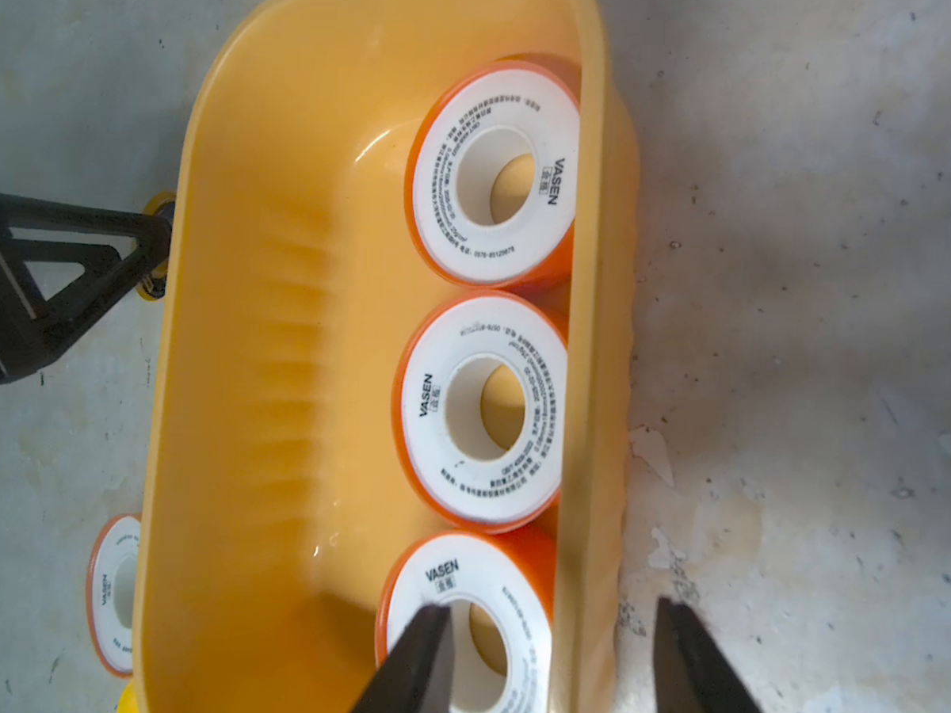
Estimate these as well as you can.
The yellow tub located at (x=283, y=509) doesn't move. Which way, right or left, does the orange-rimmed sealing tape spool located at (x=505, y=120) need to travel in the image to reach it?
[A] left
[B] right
A

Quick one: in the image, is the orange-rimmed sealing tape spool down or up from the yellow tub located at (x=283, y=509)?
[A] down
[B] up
B

